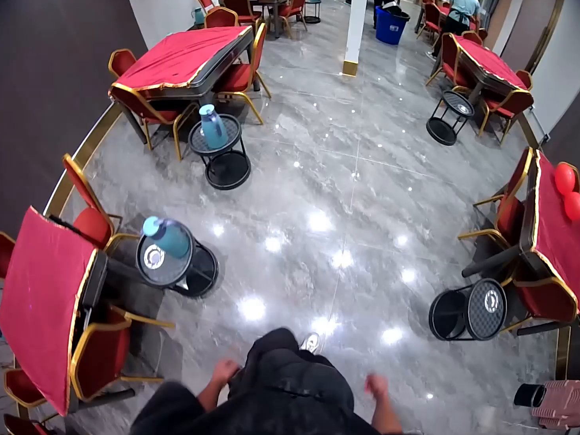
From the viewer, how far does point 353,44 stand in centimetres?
190.0

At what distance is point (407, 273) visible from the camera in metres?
1.46

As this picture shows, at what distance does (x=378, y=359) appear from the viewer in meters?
1.22

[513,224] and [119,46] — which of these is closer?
[513,224]

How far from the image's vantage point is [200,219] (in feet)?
5.36

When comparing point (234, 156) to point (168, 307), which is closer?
point (168, 307)

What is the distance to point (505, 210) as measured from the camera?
1154mm

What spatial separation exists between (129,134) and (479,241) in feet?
10.80

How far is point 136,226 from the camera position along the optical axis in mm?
1619

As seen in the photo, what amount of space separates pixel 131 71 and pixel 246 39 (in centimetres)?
98.0

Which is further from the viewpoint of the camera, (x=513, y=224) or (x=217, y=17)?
(x=217, y=17)

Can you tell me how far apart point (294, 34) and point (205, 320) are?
11.574ft

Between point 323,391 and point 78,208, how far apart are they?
2300mm

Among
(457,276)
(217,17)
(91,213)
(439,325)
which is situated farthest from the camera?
(217,17)

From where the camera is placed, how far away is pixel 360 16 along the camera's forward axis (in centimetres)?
154.1

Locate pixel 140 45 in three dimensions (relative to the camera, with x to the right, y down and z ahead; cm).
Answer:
(-159.2, -186.2, 174.6)

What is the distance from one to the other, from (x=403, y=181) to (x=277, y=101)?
1.33 metres

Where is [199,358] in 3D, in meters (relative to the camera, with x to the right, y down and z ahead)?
(-0.535, 0.842, 1.206)

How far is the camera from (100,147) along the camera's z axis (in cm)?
189.4

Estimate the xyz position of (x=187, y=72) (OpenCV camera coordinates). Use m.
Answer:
(-0.648, -0.931, 1.255)

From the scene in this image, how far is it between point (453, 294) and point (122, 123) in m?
3.46

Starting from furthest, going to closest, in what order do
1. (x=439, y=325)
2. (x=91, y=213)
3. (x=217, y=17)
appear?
(x=217, y=17) → (x=439, y=325) → (x=91, y=213)

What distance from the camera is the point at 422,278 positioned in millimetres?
1449
